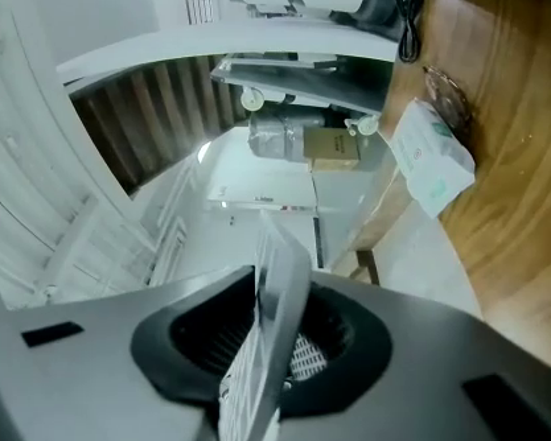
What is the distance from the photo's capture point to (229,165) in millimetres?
4119

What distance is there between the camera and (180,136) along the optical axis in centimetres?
223.6

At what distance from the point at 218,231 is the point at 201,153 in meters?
1.697

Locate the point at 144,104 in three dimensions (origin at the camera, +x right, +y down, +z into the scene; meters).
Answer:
(-1.396, -1.161, 1.619)

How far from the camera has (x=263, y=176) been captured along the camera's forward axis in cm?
391.4

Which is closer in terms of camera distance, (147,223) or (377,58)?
(377,58)

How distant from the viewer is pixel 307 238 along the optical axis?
129.03 inches

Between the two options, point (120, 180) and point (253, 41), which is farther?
point (120, 180)

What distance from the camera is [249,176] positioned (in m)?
3.918

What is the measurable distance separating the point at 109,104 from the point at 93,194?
3.025ft

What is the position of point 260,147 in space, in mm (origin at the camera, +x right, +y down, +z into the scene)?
(-164, -830, 2159)

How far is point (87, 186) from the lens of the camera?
1.523 meters

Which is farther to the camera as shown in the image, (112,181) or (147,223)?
(147,223)

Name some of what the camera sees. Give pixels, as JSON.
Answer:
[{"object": "grid", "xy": [268, 346]}]

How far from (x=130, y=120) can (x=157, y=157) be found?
0.615m

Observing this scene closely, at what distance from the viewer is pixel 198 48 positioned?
2.484 feet

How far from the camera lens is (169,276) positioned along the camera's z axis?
9.175 ft

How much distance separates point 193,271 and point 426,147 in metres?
3.207
